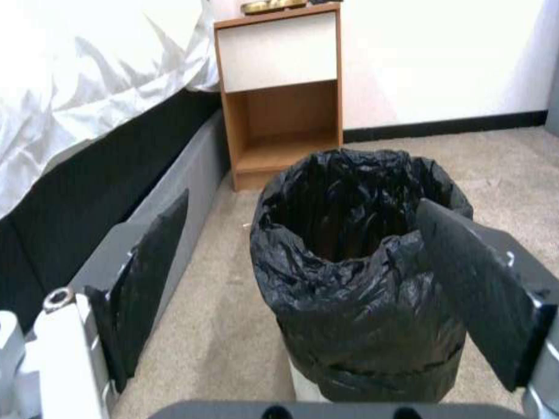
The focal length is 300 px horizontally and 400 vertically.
Is point (437, 188) at less than 17cm from the camera? Answer: No.
I'd like the distance from the camera to point (415, 141). Answer: 126.3cm.
Distance between point (415, 141) and point (16, 201) please Answer: 129.4cm.
What's the distance to point (333, 139) from the camera position? Answer: 118.0cm.
What's the z-distance of point (236, 115) from the camera? Answer: 111.3cm.
Give me the range from the camera to point (53, 223). Answer: 45.1cm.
Tell me the distance between the camera and point (16, 201). Answer: 34.5cm.
